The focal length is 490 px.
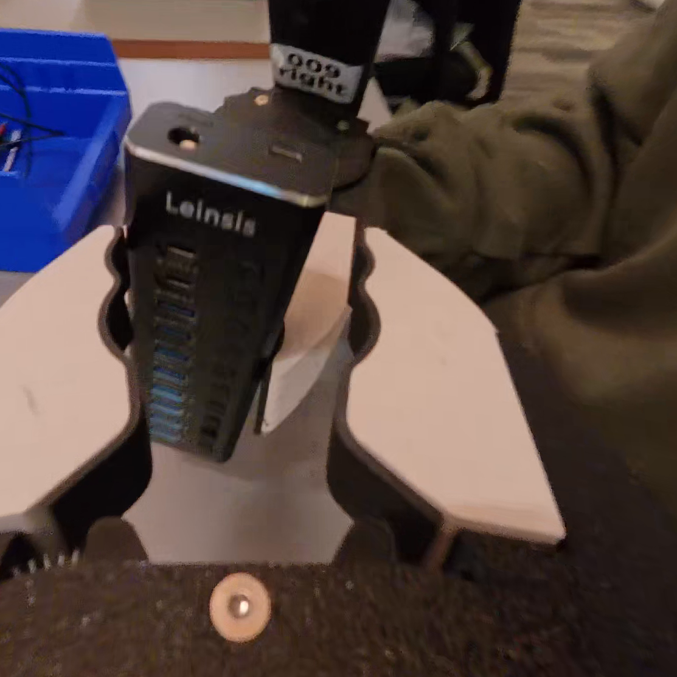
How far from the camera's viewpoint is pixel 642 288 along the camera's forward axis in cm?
29.2

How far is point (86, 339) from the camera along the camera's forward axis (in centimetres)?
8.1

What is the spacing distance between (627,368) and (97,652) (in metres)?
0.295

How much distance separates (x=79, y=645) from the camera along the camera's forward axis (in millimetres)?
47

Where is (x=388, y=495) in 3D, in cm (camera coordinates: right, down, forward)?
(0.5, 2.0, 7.3)

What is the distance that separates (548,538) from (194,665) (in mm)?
44

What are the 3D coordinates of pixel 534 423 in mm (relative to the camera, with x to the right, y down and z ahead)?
(27, 11, 82)

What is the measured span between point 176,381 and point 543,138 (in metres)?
0.296

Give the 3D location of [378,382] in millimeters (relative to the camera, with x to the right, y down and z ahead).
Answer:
(5, 6, 84)

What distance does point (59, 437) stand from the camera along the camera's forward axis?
0.066m

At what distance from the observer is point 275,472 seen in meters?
0.289

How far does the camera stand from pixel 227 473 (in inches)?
11.13

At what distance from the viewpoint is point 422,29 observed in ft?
3.333

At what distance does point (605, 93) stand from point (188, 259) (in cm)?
32.7

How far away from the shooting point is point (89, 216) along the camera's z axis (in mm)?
340

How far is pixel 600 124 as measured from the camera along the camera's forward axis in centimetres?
34.1
